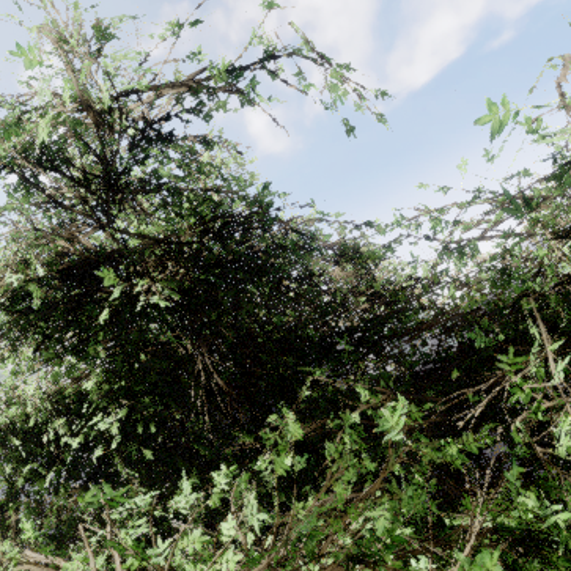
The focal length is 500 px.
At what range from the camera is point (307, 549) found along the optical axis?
45.9 inches

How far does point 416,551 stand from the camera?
7.09ft

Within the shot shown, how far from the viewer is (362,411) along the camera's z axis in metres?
3.23

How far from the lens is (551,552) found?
210 centimetres

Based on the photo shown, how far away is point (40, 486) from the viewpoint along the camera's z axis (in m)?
4.33

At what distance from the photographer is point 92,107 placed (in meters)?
2.69

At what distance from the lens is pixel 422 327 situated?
3554 millimetres

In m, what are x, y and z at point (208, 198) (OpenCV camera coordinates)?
(-0.53, -0.59, 3.26)

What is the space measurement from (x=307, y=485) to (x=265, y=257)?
2028 mm

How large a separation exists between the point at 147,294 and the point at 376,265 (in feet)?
24.5

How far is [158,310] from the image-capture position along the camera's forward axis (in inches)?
149

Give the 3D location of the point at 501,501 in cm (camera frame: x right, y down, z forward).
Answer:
(82, 82, 223)

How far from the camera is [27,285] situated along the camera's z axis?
3.33 meters

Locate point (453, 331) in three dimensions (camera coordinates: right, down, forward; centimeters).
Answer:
(284, 71, 945)
